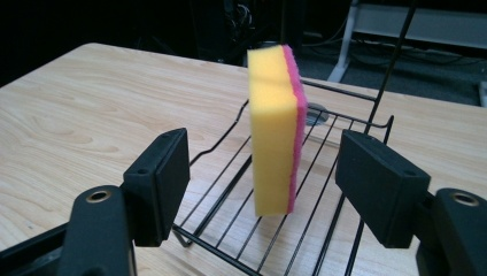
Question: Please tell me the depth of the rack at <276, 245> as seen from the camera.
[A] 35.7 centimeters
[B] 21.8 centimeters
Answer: [B]

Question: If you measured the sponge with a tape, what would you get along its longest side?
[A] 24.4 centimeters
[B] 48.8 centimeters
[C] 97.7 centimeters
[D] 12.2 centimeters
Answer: [D]

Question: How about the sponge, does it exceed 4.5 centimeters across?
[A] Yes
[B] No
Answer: [B]

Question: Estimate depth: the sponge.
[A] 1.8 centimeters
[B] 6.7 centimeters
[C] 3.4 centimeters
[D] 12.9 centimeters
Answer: [D]

